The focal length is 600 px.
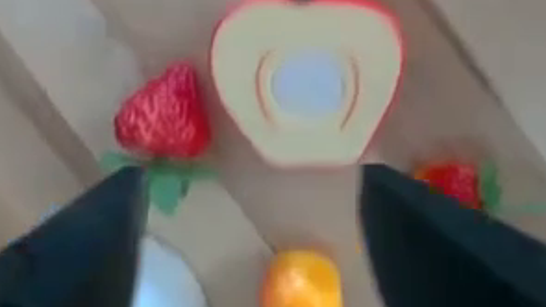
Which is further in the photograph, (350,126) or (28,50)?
(28,50)

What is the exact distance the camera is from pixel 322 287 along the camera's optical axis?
210 millimetres

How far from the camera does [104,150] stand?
22.6cm

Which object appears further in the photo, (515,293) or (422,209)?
(422,209)

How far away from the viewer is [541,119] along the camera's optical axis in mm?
204

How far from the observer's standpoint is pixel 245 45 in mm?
177

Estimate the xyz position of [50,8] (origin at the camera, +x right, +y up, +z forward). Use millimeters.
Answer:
(-82, 54, 210)

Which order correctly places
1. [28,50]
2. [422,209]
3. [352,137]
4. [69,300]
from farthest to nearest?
[28,50] → [352,137] → [422,209] → [69,300]

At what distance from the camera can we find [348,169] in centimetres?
21.7

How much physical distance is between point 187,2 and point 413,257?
142 millimetres

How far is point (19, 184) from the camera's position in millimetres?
236

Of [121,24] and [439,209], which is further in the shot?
[121,24]

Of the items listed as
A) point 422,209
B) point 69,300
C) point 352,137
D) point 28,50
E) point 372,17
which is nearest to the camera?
point 69,300

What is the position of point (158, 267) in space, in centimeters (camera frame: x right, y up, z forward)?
(-4.2, -4.1, 22.2)

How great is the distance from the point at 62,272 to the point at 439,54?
0.162 metres

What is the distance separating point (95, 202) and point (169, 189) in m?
0.141

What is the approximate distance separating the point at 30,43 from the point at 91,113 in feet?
0.117

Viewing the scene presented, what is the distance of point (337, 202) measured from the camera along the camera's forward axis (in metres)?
0.222

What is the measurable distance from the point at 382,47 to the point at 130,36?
0.091m

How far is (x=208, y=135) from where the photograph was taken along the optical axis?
20.6 centimetres

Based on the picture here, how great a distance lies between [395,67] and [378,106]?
1.3 cm

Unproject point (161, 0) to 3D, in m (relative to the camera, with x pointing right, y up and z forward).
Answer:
(-0.039, 0.054, 0.205)

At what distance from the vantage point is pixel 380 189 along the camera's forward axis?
99mm
